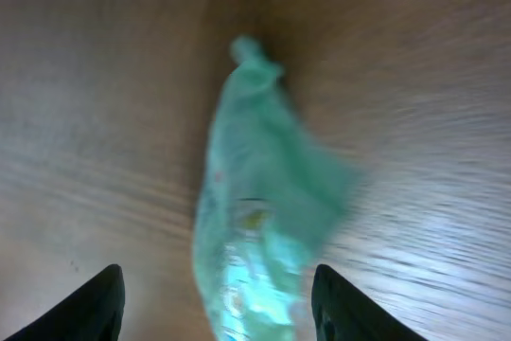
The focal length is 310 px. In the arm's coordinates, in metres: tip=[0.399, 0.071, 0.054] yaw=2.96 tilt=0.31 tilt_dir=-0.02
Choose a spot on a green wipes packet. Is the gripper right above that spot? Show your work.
Green wipes packet: at (277, 184)
Going straight down, the gripper lands at: (250, 191)
Error right in the picture ≈ 0.012 m
Error up in the picture ≈ 0.004 m
Picture right, in the arm's axes = (cos(yaw), sin(yaw)) = (cos(2.96), sin(2.96)) = (-0.984, 0.181)
Picture up, in the arm's axes = (-sin(yaw), cos(yaw)) = (-0.181, -0.984)
Move = error right × picture right + error up × picture up = 0.012 × (-0.984, 0.181) + 0.004 × (-0.181, -0.984) = (-0.013, -0.002) m
Target = tip + move = (0.399, 0.071) + (-0.013, -0.002) = (0.386, 0.069) m
Length of the move = √((-0.013)² + (-0.002)²) = 0.013 m
Lined up (within 0.02 m)? 0.013 < 0.02, so yes
